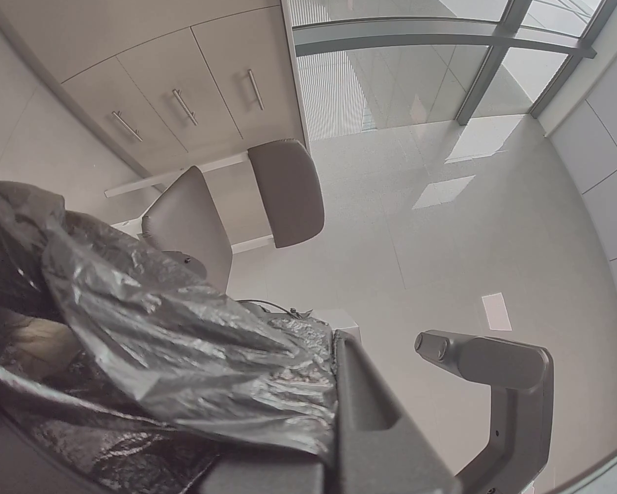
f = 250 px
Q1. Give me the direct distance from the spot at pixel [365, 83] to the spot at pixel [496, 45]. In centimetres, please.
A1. 79.7

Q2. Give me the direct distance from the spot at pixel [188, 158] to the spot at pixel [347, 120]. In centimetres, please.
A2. 112.6

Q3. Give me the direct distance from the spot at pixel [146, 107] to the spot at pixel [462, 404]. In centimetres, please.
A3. 196.7

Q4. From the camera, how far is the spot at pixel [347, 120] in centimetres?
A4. 156.9

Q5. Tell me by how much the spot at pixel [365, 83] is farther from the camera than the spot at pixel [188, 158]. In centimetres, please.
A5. 36.8

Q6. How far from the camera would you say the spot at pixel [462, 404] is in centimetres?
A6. 118.5

